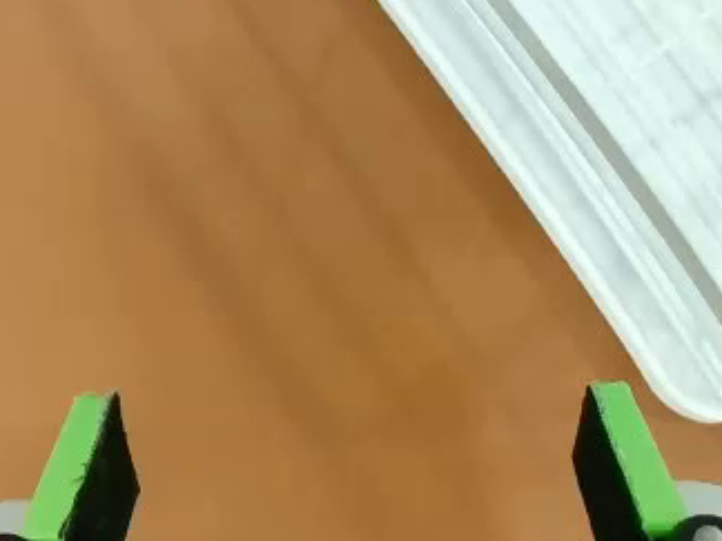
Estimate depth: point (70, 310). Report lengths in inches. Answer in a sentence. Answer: Point (70, 310) sits 12.1 in from the camera.
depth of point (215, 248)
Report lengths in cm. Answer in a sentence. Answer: In camera coordinates, point (215, 248) has a depth of 30.1 cm.
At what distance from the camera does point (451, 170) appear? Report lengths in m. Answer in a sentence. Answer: Point (451, 170) sits 0.292 m from the camera.
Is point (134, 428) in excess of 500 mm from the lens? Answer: No
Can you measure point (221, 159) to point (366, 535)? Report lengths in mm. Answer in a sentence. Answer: The distance from point (221, 159) to point (366, 535) is 153 mm.
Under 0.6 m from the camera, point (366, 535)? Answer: Yes
